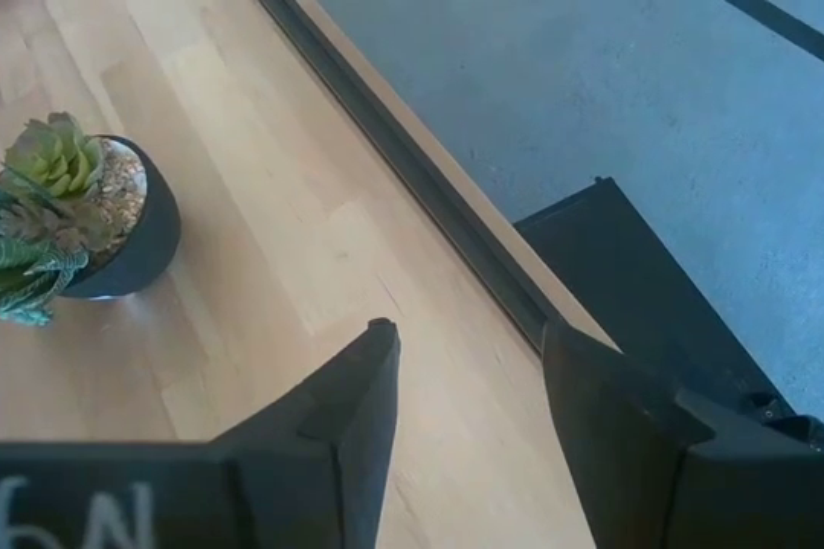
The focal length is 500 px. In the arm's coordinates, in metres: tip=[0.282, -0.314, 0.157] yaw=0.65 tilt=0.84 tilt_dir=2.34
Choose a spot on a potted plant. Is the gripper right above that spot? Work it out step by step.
Potted plant: at (64, 231)
Going straight down, the gripper lands at: (480, 455)
Gap right in the image ≈ -0.196 m
Gap up in the image ≈ 0.095 m
Image right, in the arm's axes = (cos(yaw), sin(yaw)) = (cos(0.65), sin(0.65)) = (0.796, 0.605)
Image up, in the arm's axes = (-sin(yaw), cos(yaw)) = (-0.605, 0.796)
Move = gap right * image right + gap up * image up = -0.196 * (0.796, 0.605) + 0.095 * (-0.605, 0.796) = (-0.213, -0.043) m
Goal = tip + move = (0.282, -0.314) + (-0.213, -0.043) = (0.069, -0.357) m
Length of the move = sqrt((-0.213)^2 + (-0.043)^2) = 0.217 m
Lined up (within 0.02 m)? 0.217 >= 0.02, so no
